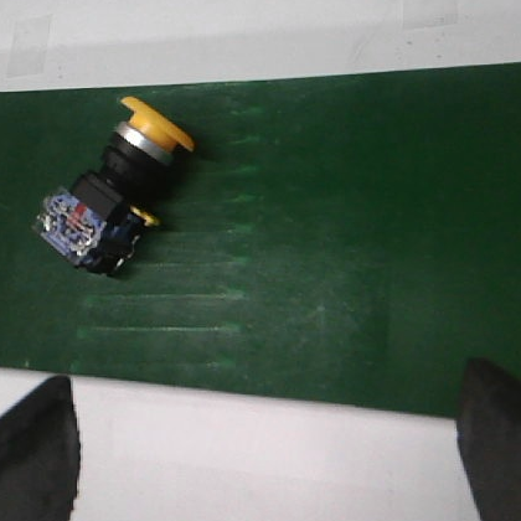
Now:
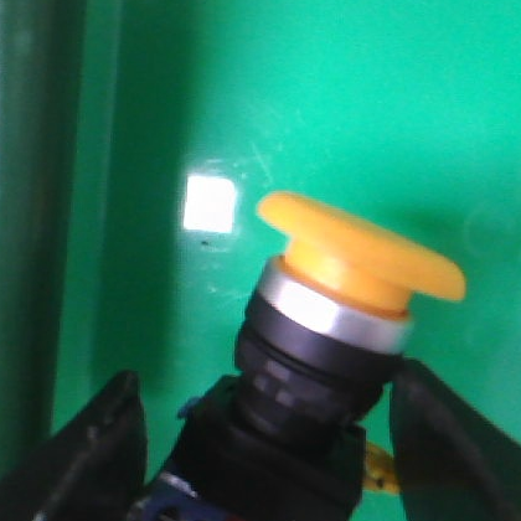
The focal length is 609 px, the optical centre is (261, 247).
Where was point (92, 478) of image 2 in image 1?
on the gripper
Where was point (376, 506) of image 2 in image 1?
on the gripper
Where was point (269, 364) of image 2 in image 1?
moved
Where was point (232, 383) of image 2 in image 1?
on the gripper
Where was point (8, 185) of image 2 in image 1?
out of view
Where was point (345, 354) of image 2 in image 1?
moved
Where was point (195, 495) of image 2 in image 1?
on the gripper
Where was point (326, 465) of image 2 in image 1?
on the gripper
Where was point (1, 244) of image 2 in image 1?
out of view
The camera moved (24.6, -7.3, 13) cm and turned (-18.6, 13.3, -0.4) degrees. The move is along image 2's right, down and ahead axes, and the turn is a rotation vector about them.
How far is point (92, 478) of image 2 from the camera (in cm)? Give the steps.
In image 1: it moves with the camera, so can't triangulate
Depth by eye ≈ 9.3 cm
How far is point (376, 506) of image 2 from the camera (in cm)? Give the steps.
In image 1: it moves with the camera, so can't triangulate
Depth by eye ≈ 7.0 cm
